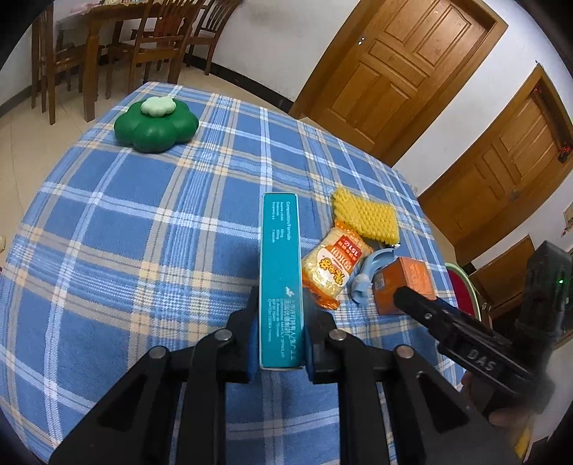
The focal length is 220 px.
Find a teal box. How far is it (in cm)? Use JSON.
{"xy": [281, 349], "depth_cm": 8.3}
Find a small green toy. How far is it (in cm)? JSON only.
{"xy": [156, 123], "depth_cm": 16.9}
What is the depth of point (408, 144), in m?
1.422
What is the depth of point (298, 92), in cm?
157.7
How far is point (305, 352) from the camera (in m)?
0.080
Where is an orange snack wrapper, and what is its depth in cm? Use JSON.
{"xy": [329, 267], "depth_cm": 16.8}
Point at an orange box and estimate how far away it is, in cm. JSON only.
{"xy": [404, 272], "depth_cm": 17.5}
